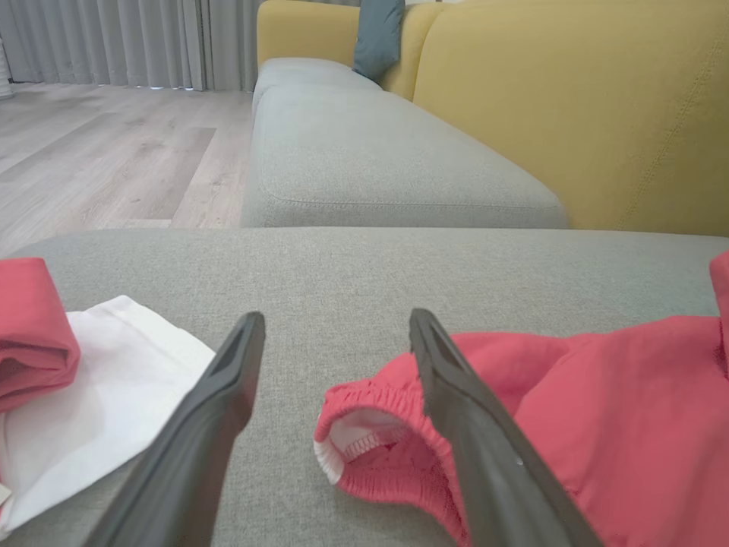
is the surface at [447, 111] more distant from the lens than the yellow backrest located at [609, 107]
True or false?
True
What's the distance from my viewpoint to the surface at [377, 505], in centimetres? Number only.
16.2
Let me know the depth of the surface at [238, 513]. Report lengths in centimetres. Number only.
15.1
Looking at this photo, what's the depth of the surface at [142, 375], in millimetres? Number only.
195
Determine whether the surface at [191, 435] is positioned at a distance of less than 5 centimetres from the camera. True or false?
False
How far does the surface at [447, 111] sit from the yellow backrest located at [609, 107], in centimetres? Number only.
62.8
